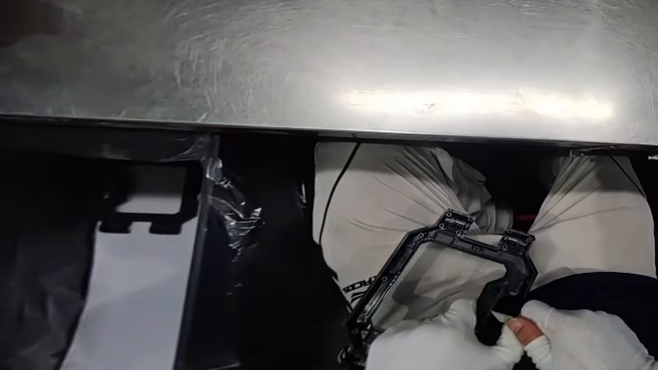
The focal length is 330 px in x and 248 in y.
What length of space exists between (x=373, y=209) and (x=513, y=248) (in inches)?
6.80

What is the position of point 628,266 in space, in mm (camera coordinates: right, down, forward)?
(331, 153, 320)

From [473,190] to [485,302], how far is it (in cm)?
28.5

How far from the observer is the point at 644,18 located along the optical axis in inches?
7.21

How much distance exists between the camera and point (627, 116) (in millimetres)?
195

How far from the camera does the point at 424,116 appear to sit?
0.270 m

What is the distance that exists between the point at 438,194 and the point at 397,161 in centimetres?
7.6

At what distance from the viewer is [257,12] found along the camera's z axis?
322 mm

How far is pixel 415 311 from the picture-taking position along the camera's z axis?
16.20 inches

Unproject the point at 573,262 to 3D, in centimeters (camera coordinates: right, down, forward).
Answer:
(26.2, 14.1, 34.9)

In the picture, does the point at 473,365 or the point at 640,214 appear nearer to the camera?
the point at 473,365

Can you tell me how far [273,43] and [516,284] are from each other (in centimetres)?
34.5

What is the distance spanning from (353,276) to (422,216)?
0.115 metres

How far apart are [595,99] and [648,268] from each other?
0.332 m

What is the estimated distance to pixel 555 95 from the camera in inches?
8.73

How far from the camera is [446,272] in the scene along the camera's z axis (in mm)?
396

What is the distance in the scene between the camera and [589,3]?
8.01 inches

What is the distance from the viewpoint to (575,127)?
0.217 m

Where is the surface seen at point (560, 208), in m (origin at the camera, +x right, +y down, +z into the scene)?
(0.290, 0.056, 0.411)
